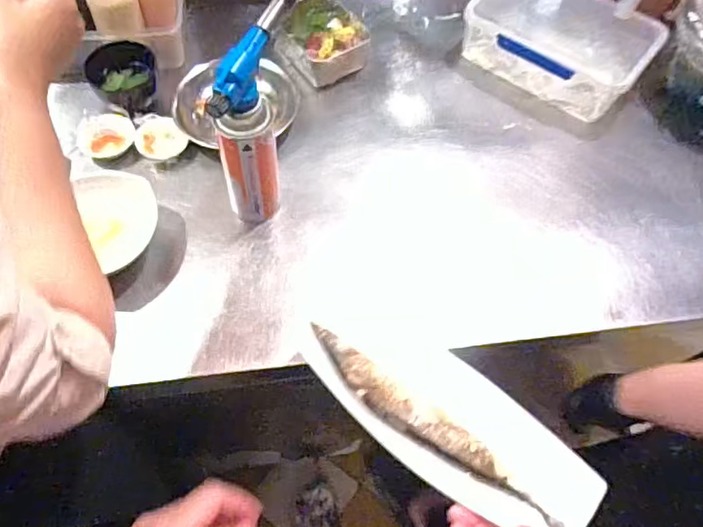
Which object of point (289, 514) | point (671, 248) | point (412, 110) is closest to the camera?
point (671, 248)

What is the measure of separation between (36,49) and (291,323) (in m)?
0.369

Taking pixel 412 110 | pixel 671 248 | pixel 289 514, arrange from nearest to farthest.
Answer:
pixel 671 248 < pixel 412 110 < pixel 289 514

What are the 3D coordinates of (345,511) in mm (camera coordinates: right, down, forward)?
(-17, 555, 1207)

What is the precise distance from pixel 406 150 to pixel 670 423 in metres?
0.448

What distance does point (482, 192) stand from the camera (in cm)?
73.7

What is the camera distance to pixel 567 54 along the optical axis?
2.550ft

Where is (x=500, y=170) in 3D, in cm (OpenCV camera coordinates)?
(19.6, -12.4, 74.7)

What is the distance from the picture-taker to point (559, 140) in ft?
2.515

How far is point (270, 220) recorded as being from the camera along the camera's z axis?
68.5 centimetres

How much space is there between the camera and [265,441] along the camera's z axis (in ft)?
4.051

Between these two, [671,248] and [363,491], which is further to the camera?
[363,491]

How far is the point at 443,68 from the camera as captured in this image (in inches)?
32.65

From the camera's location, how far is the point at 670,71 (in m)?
0.788

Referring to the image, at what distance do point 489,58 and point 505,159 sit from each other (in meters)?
0.185

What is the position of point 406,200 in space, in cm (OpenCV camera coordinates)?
(7.1, -8.3, 73.3)

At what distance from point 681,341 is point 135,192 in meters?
0.726

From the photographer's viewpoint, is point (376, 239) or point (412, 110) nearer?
point (376, 239)

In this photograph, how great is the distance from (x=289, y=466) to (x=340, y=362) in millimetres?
788

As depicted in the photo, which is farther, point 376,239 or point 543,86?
point 543,86

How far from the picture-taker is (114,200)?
638 mm

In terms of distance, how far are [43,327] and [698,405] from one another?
1.787ft

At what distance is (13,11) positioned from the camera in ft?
1.250
